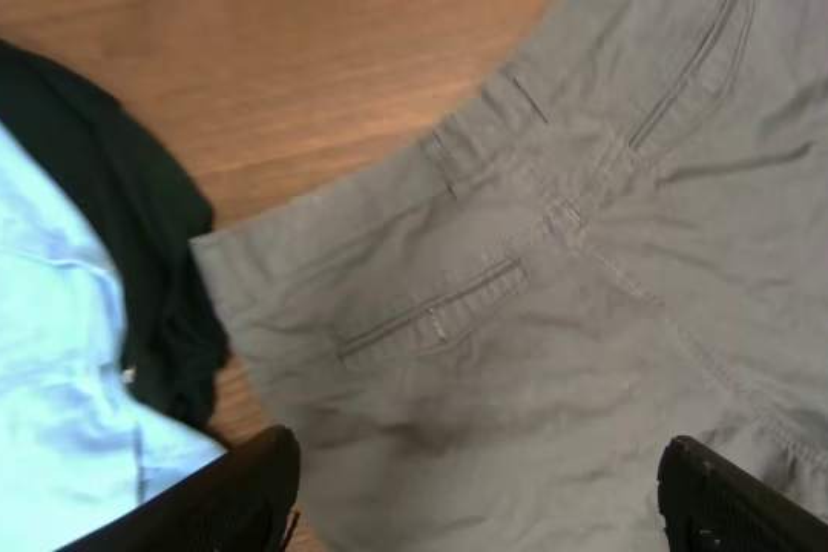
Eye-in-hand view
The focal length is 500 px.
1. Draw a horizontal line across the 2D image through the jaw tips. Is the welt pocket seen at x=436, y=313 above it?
Yes
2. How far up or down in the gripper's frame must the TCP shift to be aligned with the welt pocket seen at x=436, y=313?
94 mm down
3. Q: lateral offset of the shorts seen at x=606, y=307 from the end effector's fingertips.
84 mm to the right
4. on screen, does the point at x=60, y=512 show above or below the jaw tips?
Below
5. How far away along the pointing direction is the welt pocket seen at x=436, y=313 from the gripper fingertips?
About 214 mm
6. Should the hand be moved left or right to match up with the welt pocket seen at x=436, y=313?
Left
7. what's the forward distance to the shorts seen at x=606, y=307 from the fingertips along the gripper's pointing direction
About 224 mm
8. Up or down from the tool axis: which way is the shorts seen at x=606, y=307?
Down
